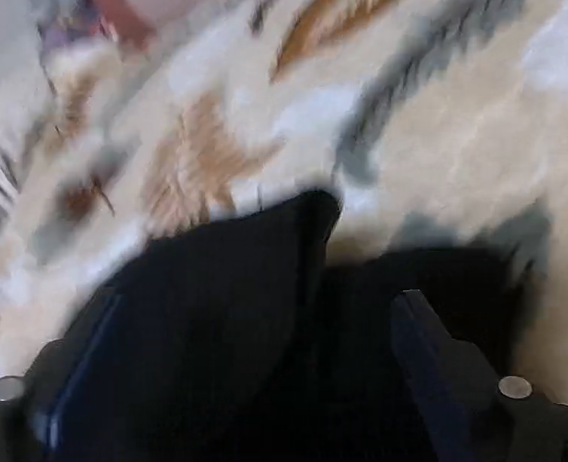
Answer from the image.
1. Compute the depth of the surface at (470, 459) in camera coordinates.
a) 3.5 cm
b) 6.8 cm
b) 6.8 cm
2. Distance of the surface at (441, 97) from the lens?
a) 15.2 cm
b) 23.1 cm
b) 23.1 cm
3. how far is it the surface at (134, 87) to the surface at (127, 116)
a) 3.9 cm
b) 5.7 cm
b) 5.7 cm
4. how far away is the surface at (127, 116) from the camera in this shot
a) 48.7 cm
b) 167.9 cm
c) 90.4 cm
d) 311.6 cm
a) 48.7 cm
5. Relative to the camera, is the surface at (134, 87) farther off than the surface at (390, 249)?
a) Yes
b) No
a) Yes
